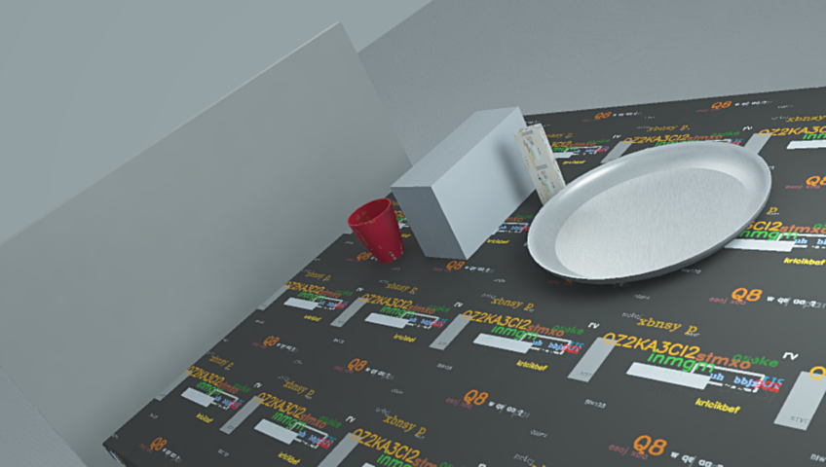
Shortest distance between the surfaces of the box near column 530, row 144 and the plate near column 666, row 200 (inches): 0.2 in
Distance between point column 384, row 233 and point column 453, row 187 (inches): 5.3 in
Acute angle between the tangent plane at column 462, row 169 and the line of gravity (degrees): 0°
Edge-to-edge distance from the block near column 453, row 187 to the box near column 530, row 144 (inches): 1.6 in
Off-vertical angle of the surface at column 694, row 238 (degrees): 90°
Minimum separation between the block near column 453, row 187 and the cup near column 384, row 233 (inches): 1.4 in
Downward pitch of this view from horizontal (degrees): 24°
